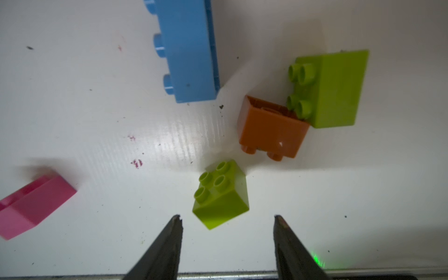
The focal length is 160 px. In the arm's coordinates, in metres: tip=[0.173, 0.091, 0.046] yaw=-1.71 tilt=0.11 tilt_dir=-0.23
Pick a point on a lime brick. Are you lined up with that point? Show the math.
Lime brick: pixel (221, 194)
Spot straight below the gripper: (227, 219)
Gap right in the picture ≈ -0.004 m
Gap up in the picture ≈ 0.018 m
Picture right, in the arm's axes = (cos(yaw), sin(yaw)) = (cos(-1.71), sin(-1.71)) = (-0.139, -0.990)
Picture up, in the arm's axes = (-sin(yaw), cos(yaw)) = (0.990, -0.139)
Move = gap right · picture right + gap up · picture up = -0.004 · (-0.139, -0.990) + 0.018 · (0.990, -0.139) = (0.018, 0.001) m
Target = tip + move = (0.173, 0.091) + (0.018, 0.001) = (0.191, 0.092) m
Length of the move = √(0.018² + 0.001²) = 0.018 m
Lined up (within 0.02 m)? 0.018 < 0.02, so yes
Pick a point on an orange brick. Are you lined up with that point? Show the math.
Orange brick: pixel (272, 128)
Spot straight below the gripper: (227, 219)
Gap right in the picture ≈ 0.022 m
Gap up in the picture ≈ 0.057 m
Picture right, in the arm's axes = (cos(yaw), sin(yaw)) = (cos(-1.71), sin(-1.71)) = (-0.139, -0.990)
Picture up, in the arm's axes = (-sin(yaw), cos(yaw)) = (0.990, -0.139)
Move = gap right · picture right + gap up · picture up = 0.022 · (-0.139, -0.990) + 0.057 · (0.990, -0.139) = (0.053, -0.030) m
Target = tip + move = (0.173, 0.091) + (0.053, -0.030) = (0.226, 0.061) m
Length of the move = √(0.053² + (-0.030)²) = 0.061 m
Lined up (within 0.02 m)? 0.061 ≥ 0.02, so no
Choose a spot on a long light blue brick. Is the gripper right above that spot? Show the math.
Long light blue brick: pixel (191, 48)
Spot straight below the gripper: (227, 219)
Gap right in the picture ≈ -0.017 m
Gap up in the picture ≈ 0.091 m
Picture right, in the arm's axes = (cos(yaw), sin(yaw)) = (cos(-1.71), sin(-1.71)) = (-0.139, -0.990)
Picture up, in the arm's axes = (-sin(yaw), cos(yaw)) = (0.990, -0.139)
Move = gap right · picture right + gap up · picture up = -0.017 · (-0.139, -0.990) + 0.091 · (0.990, -0.139) = (0.092, 0.004) m
Target = tip + move = (0.173, 0.091) + (0.092, 0.004) = (0.265, 0.095) m
Length of the move = √(0.092² + 0.004²) = 0.092 m
Lined up (within 0.02 m)? 0.092 ≥ 0.02, so no
